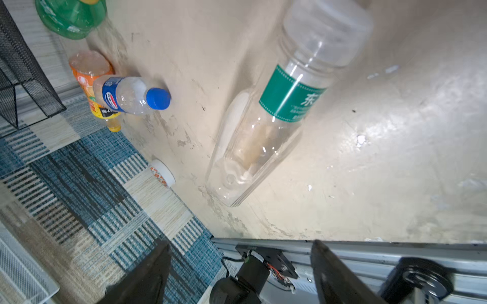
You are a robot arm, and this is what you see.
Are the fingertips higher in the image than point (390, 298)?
Yes.

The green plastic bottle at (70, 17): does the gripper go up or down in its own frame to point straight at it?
To aim directly at the green plastic bottle at (70, 17), the end effector must shift, in its own frame, up.

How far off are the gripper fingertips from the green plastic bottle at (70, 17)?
About 317 mm from the green plastic bottle at (70, 17).

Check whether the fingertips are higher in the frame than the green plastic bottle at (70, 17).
No.

